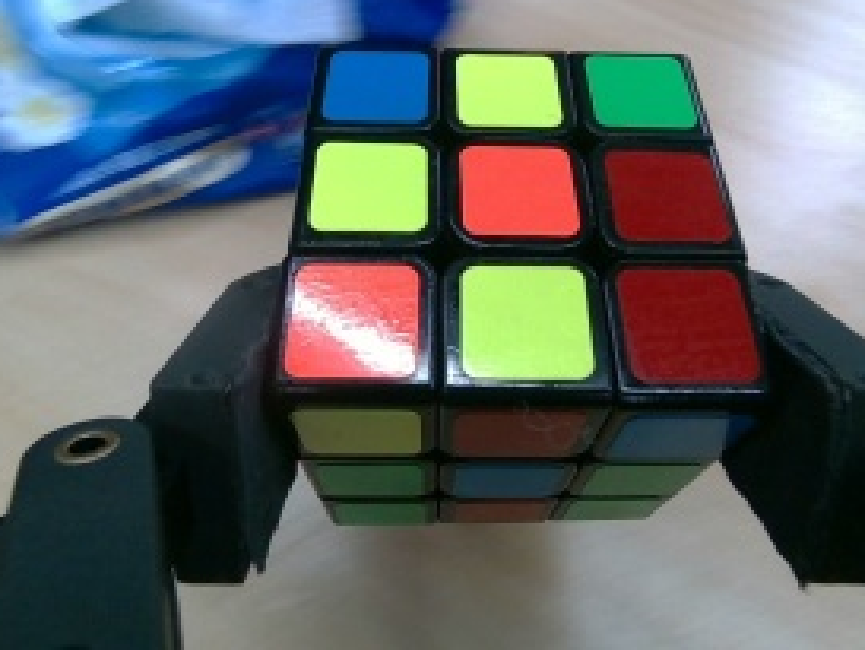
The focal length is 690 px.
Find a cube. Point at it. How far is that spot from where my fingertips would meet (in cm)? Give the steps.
Where the fingertips would meet: pixel (499, 309), depth: about 11.2 cm
Cube: pixel (514, 207), depth: about 8.4 cm
Forward = object depth - fingertip depth = 8.4 - 11.2 = -2.8 cm
Right of the fingertips: about 0.0 cm
Down from the fingertips: about -1.4 cm
Distance = sqrt(forward^2 + right^2 + down^2) = sqrt((-2.8)^2 + 0.0^2 + (-1.4)^2) = 3.1 cm
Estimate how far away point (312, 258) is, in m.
0.081
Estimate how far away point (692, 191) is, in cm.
8.6
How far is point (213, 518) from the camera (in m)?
0.068
